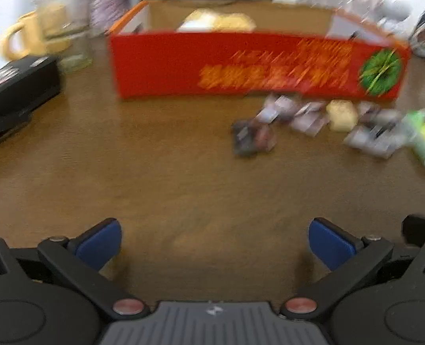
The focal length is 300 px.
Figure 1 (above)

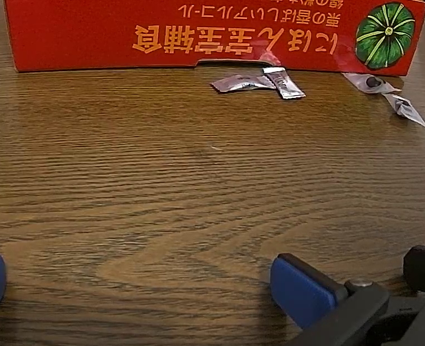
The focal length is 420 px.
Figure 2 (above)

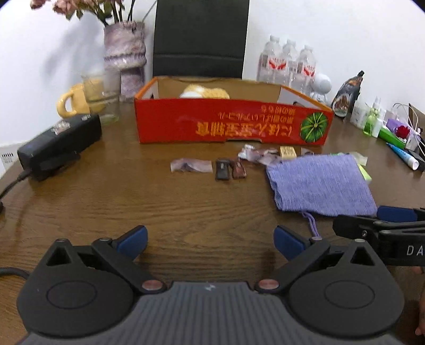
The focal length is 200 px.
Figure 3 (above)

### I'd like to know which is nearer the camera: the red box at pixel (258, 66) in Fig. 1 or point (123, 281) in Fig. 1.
point (123, 281) in Fig. 1

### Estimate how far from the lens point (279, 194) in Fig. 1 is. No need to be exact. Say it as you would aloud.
nineteen centimetres

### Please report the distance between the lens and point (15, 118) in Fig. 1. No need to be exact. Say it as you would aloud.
twenty-four centimetres

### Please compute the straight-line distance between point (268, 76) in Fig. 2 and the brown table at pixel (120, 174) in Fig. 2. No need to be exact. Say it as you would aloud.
fifteen centimetres

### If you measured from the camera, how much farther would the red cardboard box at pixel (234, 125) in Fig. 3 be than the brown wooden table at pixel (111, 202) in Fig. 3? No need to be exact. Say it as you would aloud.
ten centimetres

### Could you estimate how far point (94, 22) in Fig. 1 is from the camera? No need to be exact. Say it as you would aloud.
fifty-one centimetres

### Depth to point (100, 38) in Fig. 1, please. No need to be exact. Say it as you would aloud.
forty-eight centimetres

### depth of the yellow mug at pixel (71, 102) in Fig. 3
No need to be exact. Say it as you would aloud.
thirty-eight centimetres

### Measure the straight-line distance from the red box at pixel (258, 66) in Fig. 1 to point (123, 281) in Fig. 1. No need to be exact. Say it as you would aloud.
twenty-two centimetres

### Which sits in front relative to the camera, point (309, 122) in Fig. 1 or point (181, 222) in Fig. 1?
point (181, 222) in Fig. 1

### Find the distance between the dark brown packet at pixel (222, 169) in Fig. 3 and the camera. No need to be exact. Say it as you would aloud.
twenty-four centimetres

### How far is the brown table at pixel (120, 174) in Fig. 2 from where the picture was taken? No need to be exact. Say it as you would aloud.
twenty centimetres

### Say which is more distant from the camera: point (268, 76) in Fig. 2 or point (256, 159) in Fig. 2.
point (268, 76) in Fig. 2

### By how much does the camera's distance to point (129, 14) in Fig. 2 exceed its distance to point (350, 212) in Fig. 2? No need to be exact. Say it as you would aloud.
six centimetres

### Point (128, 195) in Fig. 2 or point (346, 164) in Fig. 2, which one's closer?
point (128, 195) in Fig. 2

